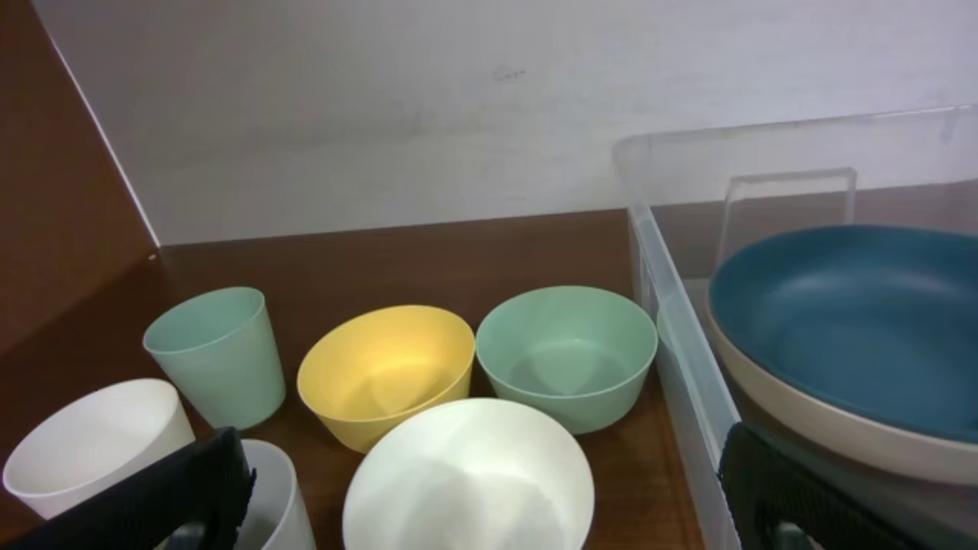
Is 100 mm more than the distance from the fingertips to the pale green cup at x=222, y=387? no
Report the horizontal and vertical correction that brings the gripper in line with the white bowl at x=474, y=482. That's 9 mm to the left and 159 mm down.
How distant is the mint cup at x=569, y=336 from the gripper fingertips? approx 300 mm
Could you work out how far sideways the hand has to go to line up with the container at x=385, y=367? 82 mm to the left, roughly.
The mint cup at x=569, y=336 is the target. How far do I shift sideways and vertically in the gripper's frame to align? To center the mint cup at x=569, y=336 on the tool axis, the gripper moves 61 mm to the right and 141 mm down.
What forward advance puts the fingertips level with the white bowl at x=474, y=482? Roughly 132 mm ahead of the tips.
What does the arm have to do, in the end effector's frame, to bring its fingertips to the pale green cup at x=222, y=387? Measured from the fingertips in the end effector's frame, the pale green cup at x=222, y=387 lies 177 mm to the left, 136 mm down and 188 mm forward.
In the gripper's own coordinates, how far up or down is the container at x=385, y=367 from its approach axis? The up/down move of the end effector in its own frame that lines it up with the container at x=385, y=367 is 162 mm down.
